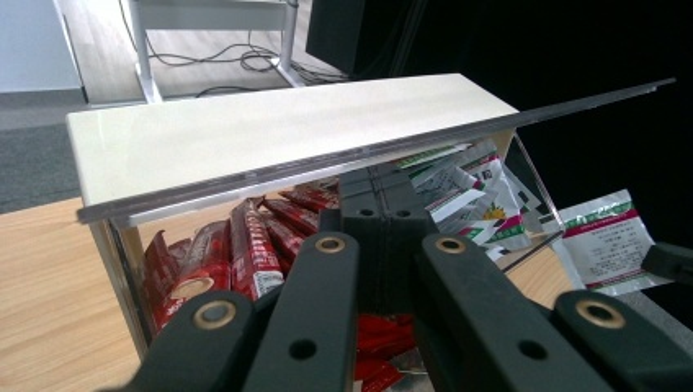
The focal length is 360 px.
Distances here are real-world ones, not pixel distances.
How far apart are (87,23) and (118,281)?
8.486 ft

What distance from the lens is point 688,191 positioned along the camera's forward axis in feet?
3.06

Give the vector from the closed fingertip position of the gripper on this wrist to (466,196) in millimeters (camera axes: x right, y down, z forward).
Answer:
(68, -2, 120)

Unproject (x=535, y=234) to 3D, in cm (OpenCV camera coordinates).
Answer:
(13.4, 2.7, 25.1)

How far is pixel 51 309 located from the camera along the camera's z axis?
0.33 m

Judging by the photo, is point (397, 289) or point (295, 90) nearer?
point (397, 289)

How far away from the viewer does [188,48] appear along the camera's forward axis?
212.4 cm

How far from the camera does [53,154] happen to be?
1.29 metres

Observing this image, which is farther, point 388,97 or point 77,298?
point 77,298

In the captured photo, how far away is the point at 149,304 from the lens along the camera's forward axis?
153 millimetres

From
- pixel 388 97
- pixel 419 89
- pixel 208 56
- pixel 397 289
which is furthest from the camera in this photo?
pixel 208 56

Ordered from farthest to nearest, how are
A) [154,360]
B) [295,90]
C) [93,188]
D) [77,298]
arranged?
[77,298], [295,90], [93,188], [154,360]

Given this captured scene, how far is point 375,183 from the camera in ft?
0.39

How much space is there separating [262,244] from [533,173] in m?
0.20

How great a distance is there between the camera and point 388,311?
94 mm

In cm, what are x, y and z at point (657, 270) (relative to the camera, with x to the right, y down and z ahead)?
(24.8, 5.9, 28.1)

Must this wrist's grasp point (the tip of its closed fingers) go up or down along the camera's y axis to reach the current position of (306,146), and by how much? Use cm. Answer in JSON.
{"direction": "up", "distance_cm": 2.6}

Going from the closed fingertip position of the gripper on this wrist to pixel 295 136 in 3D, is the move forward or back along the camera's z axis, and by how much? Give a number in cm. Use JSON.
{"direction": "forward", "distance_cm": 6.6}

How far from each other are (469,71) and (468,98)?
47.85 inches

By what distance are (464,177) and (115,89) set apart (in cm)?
189.0

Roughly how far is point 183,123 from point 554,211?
0.25 meters

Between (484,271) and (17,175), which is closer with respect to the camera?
(484,271)

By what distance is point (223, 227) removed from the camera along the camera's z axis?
0.20 metres

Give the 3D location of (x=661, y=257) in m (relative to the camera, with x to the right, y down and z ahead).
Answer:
(0.248, 0.048, 0.278)

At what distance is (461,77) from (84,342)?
40.0cm

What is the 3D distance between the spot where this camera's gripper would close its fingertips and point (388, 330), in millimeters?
68

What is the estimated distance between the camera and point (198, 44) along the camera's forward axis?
2.18m
